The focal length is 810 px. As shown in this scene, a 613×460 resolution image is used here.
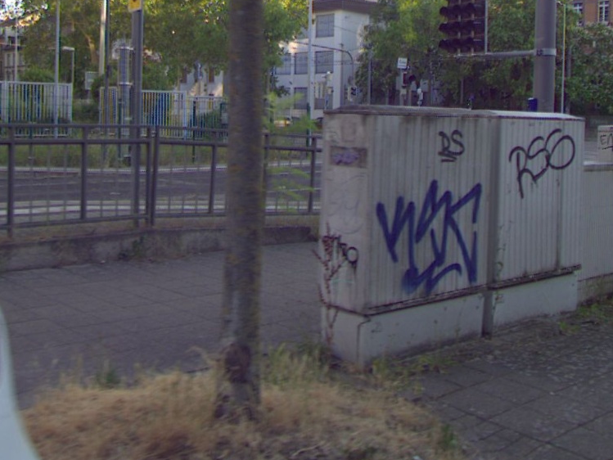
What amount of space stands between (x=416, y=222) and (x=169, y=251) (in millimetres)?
3464

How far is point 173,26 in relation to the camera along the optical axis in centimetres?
5988

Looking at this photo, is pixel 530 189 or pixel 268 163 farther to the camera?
pixel 530 189

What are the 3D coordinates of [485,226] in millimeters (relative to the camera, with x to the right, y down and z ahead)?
(1102, -32, 5223)

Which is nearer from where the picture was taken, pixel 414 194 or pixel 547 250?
pixel 414 194

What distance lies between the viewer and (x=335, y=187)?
4.63 metres

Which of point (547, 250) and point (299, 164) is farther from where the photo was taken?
point (547, 250)

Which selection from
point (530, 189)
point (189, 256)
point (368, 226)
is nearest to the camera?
point (368, 226)

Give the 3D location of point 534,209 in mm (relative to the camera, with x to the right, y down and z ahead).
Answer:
(1509, -145, 5637)

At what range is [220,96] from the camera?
3454cm

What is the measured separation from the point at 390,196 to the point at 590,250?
2.58 m

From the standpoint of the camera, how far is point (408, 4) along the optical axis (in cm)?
6774

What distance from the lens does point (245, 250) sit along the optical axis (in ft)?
26.5

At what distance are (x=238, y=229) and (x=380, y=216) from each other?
394 centimetres

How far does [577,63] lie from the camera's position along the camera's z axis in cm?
6793

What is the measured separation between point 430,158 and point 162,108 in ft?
99.5

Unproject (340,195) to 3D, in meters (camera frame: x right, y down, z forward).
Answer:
(0.18, -0.19, 4.62)

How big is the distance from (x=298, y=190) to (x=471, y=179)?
1.88 meters

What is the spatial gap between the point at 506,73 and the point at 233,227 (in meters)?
62.3

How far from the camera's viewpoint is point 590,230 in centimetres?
650

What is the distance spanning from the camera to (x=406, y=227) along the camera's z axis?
466cm

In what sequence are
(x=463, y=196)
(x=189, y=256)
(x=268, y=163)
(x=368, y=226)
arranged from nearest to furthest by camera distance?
(x=268, y=163), (x=368, y=226), (x=463, y=196), (x=189, y=256)

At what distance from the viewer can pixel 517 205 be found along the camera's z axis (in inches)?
216
